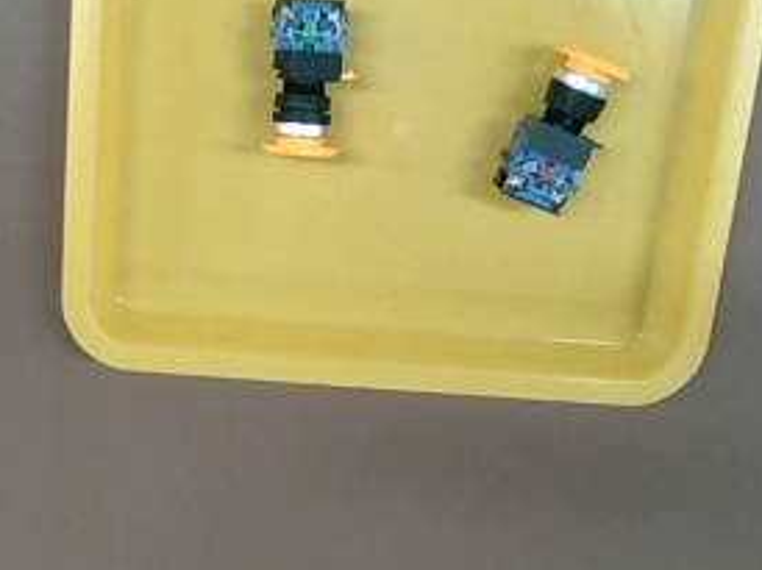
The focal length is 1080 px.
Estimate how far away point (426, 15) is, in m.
0.542
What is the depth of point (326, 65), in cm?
51.8
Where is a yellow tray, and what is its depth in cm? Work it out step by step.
Position in the image: (368, 268)
Opposite edges: (69, 90), (743, 145)
Apparent size = √((743 − 69)² + (145 − 90)²) = 676 px
Real size ≈ 33.5 cm
Depth = focal length × real size ÷ apparent size = 1080 × 33.5 ÷ 676 = 53.5 cm
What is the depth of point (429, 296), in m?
0.576
